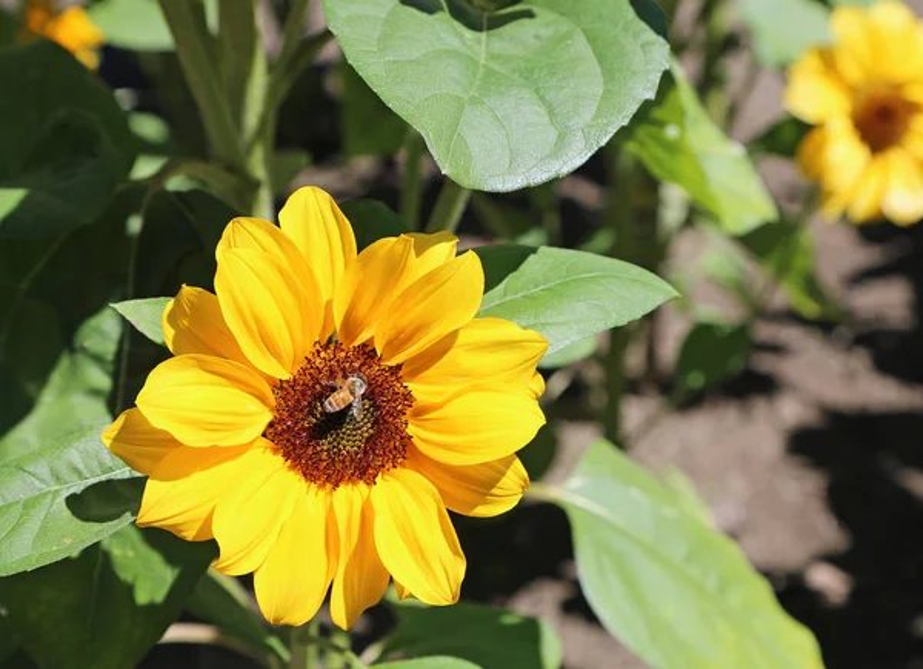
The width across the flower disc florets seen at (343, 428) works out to 4 cm.
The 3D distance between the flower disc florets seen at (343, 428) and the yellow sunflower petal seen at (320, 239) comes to 5 cm.
